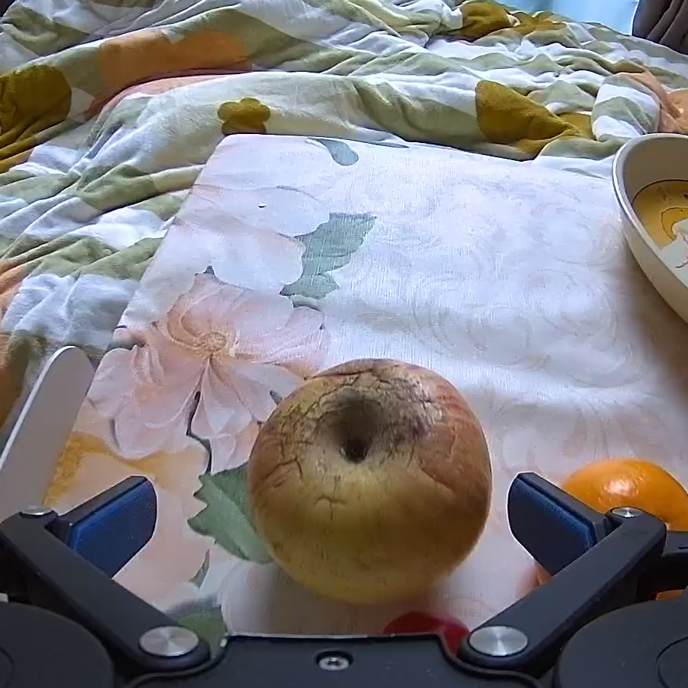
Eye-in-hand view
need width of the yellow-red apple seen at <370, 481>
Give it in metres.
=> 0.067 metres
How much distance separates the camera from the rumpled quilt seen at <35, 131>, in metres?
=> 0.709 metres
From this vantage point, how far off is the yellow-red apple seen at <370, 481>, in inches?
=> 5.4 inches
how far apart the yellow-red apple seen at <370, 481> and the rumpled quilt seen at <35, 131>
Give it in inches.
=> 32.3 inches
